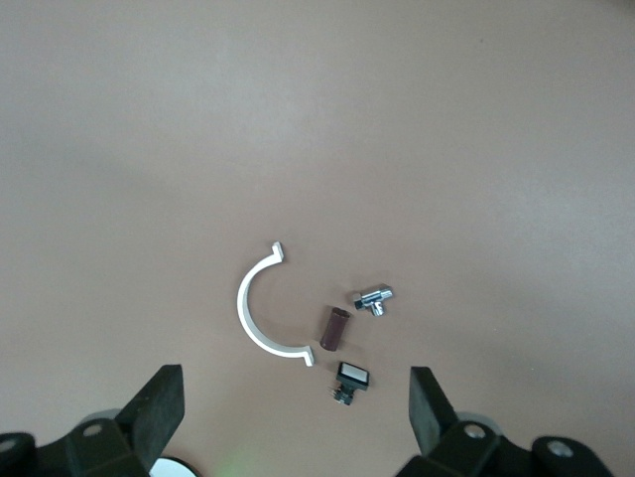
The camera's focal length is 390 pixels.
- How far away does the dull dark brown block at (334, 330) sit from the point where this was shot in cm? Just the number.
= 58.3
- If I'm looking through this camera, how far away is the small chrome metal fitting at (374, 298) in cm? Just the number.
= 57.6
- What's the range from the camera to pixel (464, 77) in cm? Just the number.
= 52.8
- How much distance separates the camera from pixel (482, 77) in cm? Just the number.
= 52.5
- Depth reading at pixel (259, 376) in cm? Just the number.
= 63.7
- How far away from the viewer does pixel (590, 386) sit in cm? Just the number.
= 58.0
- The small chrome metal fitting at (374, 298) and the dull dark brown block at (334, 330): distance in cm? Just the number.
= 7.7
